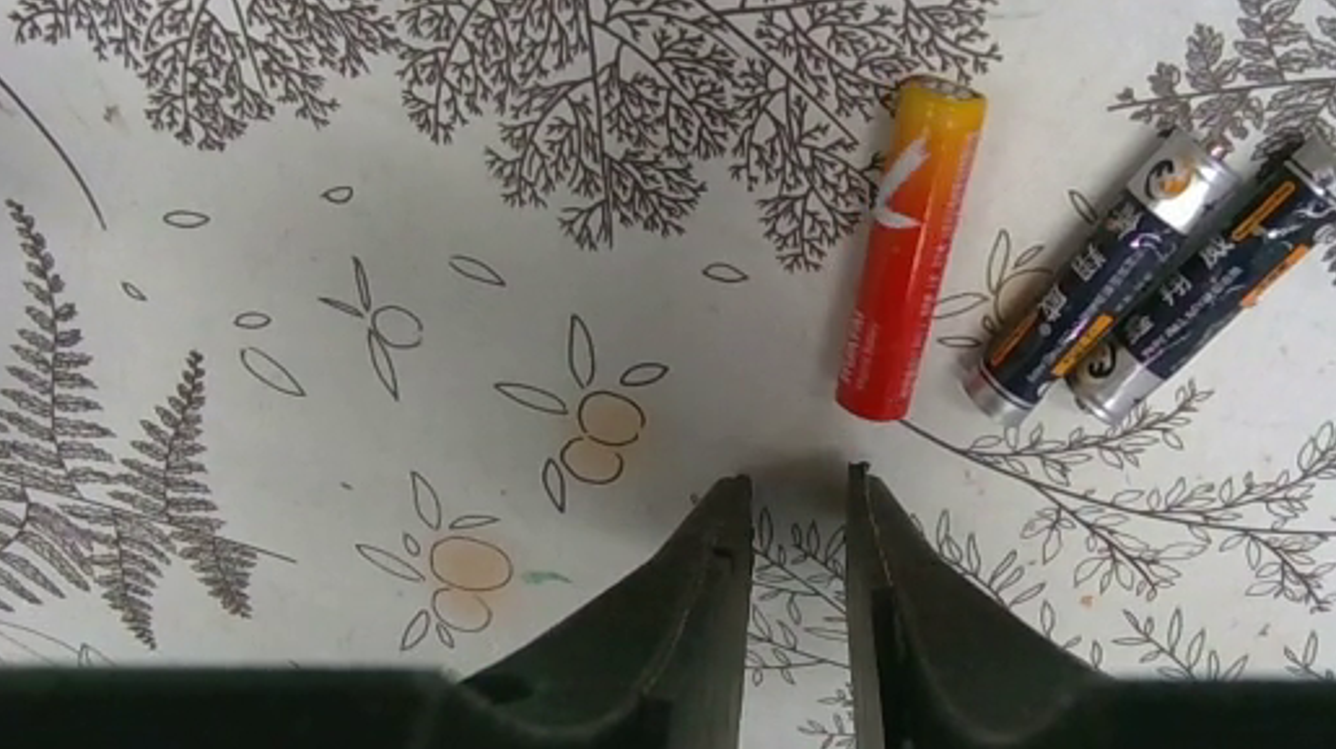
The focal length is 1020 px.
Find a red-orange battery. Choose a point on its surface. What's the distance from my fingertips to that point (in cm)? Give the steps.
Where the fingertips would meet: at (798, 500), depth ≈ 14.9 cm
Red-orange battery: at (937, 123), depth ≈ 11.8 cm
Ahead = object depth − fingertip depth = 11.8 − 14.9 = -3.1 cm
Right of the fingertips ≈ 1.6 cm
Down from the fingertips ≈ -4.8 cm
Total distance = √(ahead² + right² + down²) = √((-3.1)² + 1.6² + (-4.8)²) = 5.9 cm
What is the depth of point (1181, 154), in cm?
12.1
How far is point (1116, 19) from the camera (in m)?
0.118
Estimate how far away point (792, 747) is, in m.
0.177
